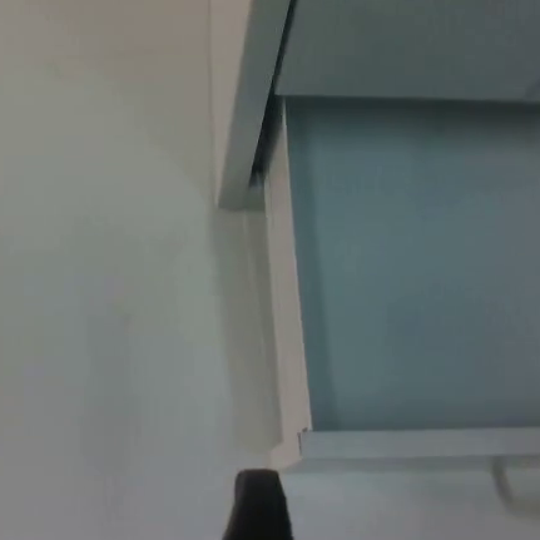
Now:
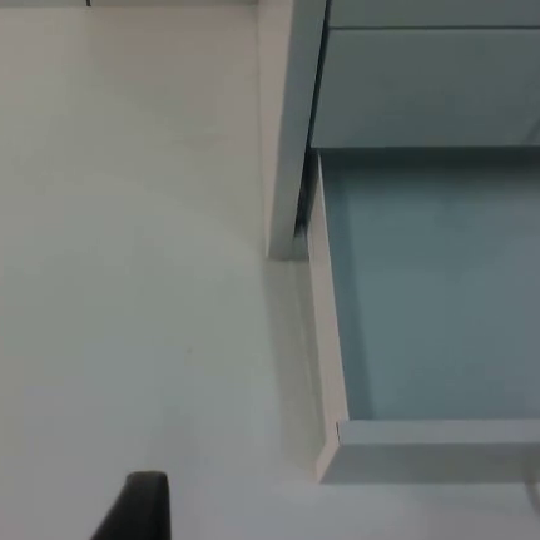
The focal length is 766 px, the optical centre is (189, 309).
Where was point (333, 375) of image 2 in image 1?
[294, 363]
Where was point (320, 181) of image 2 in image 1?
[283, 130]
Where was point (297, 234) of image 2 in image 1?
[253, 183]
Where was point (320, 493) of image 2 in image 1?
hidden
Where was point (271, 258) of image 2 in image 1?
[222, 207]
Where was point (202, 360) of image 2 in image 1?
[145, 332]
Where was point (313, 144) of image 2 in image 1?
[278, 92]
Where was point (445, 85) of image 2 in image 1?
[440, 29]
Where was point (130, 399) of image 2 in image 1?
[63, 380]
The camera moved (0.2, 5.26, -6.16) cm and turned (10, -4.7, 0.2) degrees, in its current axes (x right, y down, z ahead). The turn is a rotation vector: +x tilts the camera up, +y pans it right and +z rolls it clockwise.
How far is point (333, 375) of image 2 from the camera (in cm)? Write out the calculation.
Same point in image 1: (294, 363)
Lens distortion: small
With the camera's turn undone = (294, 363) rotated by (-10, 4.7, -0.2) degrees = (363, 502)
Shift in y = 502 - 375 = 127 px
Pixels from centre = 502 - 309 = 193 px
Depth = (focal length * move down - pixels from centre * move ahead) / shift = (766 * 5.26 - 193 * (-6.16)) / 127 = (4029.16 - (-1188.88)) / 127 = 5218.04 / 127 = 41.1 cm
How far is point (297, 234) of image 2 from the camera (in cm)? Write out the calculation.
Same point in image 1: (253, 183)
Lens distortion: small
With the camera's turn undone = (253, 183) rotated by (-10, 4.7, -0.2) degrees = (316, 317)
Shift in y = 317 - 234 = 83 px
Pixels from centre = 317 - 309 = 8 px
Depth = (focal length * move down - pixels from centre * move ahead) / shift = (766 * 5.26 - 8 * (-6.16)) / 83 = (4029.16 - (-49.28)) / 83 = 4078.44 / 83 = 49.1 cm
